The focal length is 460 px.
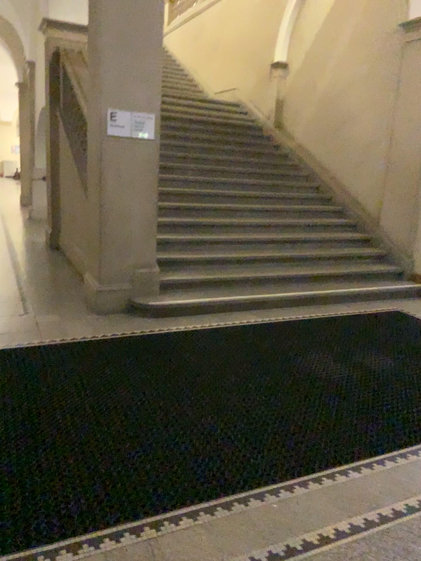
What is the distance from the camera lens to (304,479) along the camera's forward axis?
2182 millimetres

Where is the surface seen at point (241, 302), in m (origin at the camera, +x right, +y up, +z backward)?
(0.33, -0.29, -4.85)

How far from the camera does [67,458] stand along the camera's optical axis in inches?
87.8

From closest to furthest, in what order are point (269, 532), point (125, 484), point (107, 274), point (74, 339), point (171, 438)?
point (269, 532)
point (125, 484)
point (171, 438)
point (74, 339)
point (107, 274)

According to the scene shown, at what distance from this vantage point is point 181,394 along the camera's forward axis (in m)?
2.95

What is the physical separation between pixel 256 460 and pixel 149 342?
1.71m

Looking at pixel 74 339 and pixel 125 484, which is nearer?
pixel 125 484

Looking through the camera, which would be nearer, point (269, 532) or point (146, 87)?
point (269, 532)

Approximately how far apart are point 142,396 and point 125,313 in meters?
1.64

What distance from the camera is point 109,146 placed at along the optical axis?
416 centimetres

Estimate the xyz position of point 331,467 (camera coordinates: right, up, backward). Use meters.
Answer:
(0.60, -0.95, -2.29)

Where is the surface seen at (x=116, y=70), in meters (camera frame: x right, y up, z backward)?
(-0.80, 1.74, -3.96)

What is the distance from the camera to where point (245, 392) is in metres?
3.02

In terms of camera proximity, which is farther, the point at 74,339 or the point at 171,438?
the point at 74,339

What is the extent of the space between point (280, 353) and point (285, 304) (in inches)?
49.6

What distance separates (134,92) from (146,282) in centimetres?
184

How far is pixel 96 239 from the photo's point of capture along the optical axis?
14.4ft

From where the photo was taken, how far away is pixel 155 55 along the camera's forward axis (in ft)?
13.3

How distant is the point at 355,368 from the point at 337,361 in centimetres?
15

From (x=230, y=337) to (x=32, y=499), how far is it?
7.52 ft

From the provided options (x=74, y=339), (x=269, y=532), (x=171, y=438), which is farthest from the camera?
(x=74, y=339)

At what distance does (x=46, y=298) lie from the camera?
15.5ft

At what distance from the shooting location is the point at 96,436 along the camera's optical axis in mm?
2422
